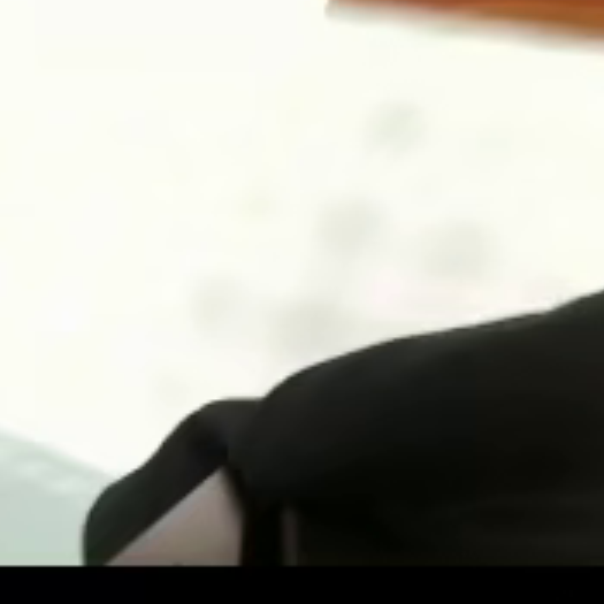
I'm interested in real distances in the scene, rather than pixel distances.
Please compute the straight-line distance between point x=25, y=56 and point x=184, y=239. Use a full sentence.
The distance from point x=25, y=56 to point x=184, y=239 is 23.8 centimeters.
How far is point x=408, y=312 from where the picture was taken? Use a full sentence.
Point x=408, y=312 lies at roughly 53.6 centimeters from the camera.
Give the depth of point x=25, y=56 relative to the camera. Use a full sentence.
Point x=25, y=56 has a depth from the camera of 68.0 centimeters.
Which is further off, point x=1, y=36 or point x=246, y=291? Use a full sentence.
Between point x=1, y=36 and point x=246, y=291, the more distant from the lens is point x=1, y=36.
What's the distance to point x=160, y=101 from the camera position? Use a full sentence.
Point x=160, y=101 sits 62.9 centimeters from the camera.
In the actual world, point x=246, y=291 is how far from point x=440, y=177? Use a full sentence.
Going straight from point x=246, y=291 to point x=440, y=177 covers 15.7 centimeters.
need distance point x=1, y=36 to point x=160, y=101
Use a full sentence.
Between point x=1, y=36 and point x=160, y=101, the distance is 18.2 centimeters.
